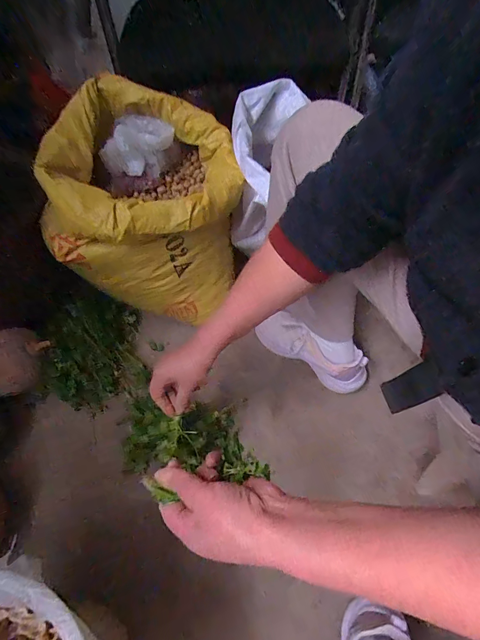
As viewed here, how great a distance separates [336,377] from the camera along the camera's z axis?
0.657m

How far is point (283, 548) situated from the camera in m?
0.238

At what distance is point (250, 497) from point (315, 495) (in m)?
0.423

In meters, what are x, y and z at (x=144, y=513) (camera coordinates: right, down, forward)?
(-0.177, 0.360, 0.614)

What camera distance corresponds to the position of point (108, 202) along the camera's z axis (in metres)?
0.540

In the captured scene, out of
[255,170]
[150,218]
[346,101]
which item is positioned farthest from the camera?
[255,170]

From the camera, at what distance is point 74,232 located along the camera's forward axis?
57.2 centimetres

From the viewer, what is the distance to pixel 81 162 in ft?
1.990

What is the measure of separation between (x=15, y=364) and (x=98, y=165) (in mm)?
419

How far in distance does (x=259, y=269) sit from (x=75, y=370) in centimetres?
47.1

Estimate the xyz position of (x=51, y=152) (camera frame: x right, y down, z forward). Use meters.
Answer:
(-0.316, -0.280, 0.553)

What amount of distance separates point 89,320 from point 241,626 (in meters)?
0.610

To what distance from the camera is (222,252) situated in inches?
27.76

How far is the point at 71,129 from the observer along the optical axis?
1.892ft

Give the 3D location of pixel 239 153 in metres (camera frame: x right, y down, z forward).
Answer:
(0.000, -0.302, 0.600)

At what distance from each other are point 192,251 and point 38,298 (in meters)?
0.329

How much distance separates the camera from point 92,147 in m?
0.631

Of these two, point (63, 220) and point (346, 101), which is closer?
point (346, 101)

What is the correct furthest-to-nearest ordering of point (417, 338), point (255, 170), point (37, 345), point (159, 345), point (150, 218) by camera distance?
1. point (159, 345)
2. point (37, 345)
3. point (255, 170)
4. point (150, 218)
5. point (417, 338)

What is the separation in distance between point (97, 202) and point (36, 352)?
0.323 metres

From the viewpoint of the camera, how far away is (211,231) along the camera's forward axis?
65.6 centimetres

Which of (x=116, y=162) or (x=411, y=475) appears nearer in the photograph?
(x=411, y=475)
